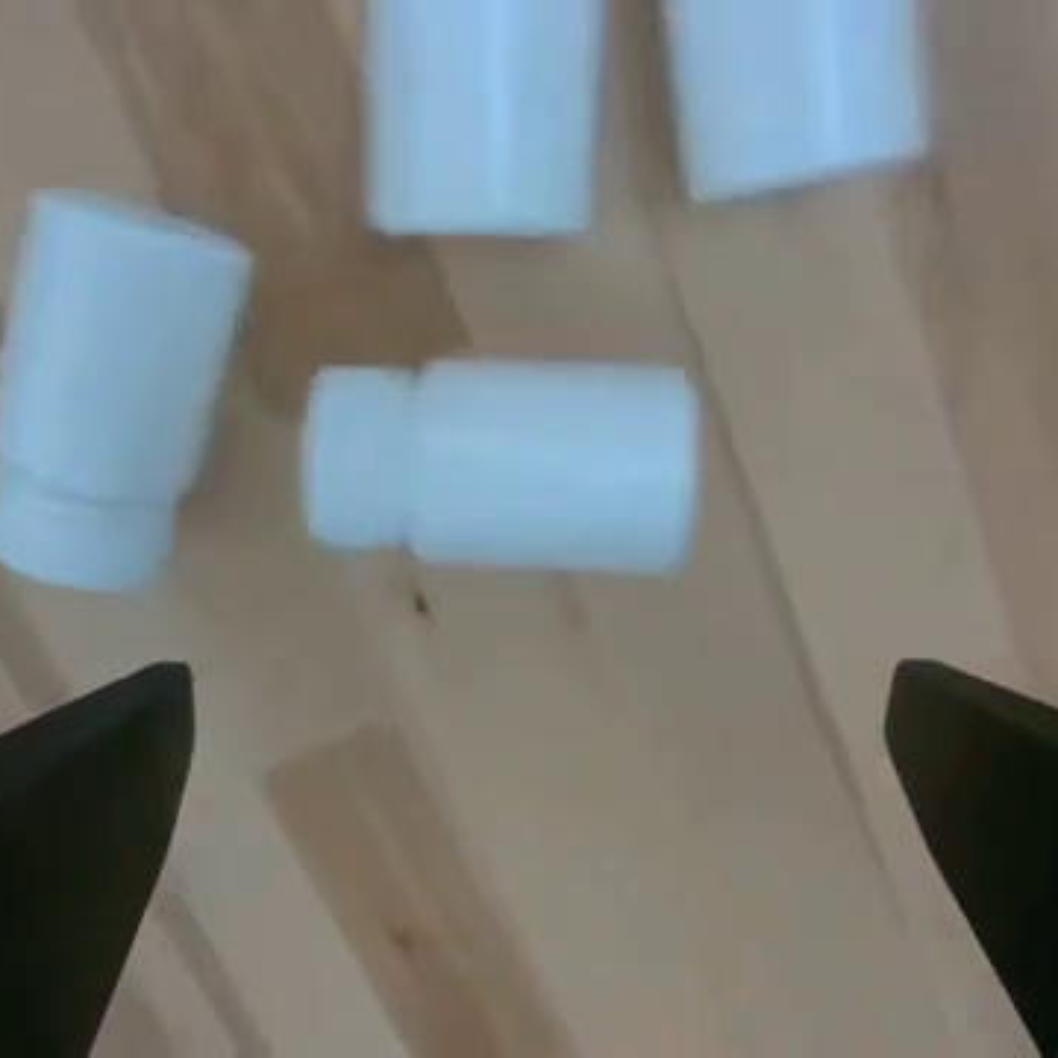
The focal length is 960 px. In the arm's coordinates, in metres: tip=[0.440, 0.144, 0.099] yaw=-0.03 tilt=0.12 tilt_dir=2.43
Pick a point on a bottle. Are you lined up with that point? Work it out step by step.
Bottle: at (486, 459)
Where the gripper would land: (548, 531)
Offset right in the image ≈ -0.012 m
Offset up in the image ≈ 0.014 m
Image right, in the arm's axes = (cos(yaw), sin(yaw)) = (cos(-0.03), sin(-0.03)) = (1.000, -0.030)
Image up, in the arm's axes = (-sin(yaw), cos(yaw)) = (0.030, 1.000)
Move = offset right · image right + offset up · image up = -0.012 · (1.000, -0.030) + 0.014 · (0.030, 1.000) = (-0.012, 0.014) m
Goal = tip + move = (0.440, 0.144) + (-0.012, 0.014) = (0.428, 0.158) m
Distance to move = √((-0.012)² + 0.014²) = 0.018 m
Lined up (within 0.02 m)? 0.018 < 0.02, so yes
